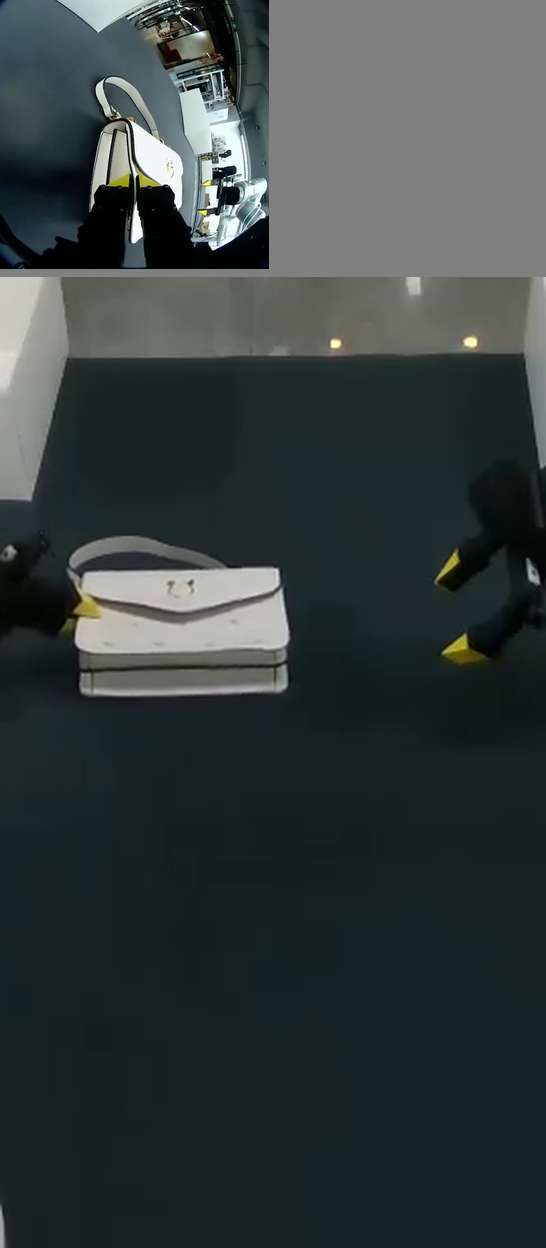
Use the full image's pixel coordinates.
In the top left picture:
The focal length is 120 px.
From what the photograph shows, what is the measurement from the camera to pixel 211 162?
1.396 metres

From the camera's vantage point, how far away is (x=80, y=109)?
13.8 centimetres

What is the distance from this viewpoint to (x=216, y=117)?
3.885 metres

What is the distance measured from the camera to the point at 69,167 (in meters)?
0.114

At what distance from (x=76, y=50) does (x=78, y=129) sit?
0.130m

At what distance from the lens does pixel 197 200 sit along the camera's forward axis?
0.974m

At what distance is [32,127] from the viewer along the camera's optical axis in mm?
86

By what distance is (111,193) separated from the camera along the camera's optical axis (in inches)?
3.10

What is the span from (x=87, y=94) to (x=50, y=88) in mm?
56

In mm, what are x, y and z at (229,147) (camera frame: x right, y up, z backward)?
(4176, -559, -3927)

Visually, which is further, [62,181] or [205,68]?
[205,68]

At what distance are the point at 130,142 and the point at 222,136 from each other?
5.849 m

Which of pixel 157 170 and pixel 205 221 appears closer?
pixel 157 170

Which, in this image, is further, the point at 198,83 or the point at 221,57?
the point at 198,83

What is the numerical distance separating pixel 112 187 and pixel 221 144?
575.5 centimetres

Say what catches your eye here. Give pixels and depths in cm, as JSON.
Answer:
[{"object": "small gold-coloured clasp", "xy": [169, 163], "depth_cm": 17.9}]

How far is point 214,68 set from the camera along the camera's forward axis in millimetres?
2174

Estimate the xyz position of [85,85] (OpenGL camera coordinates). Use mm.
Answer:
(-70, 69, -149)
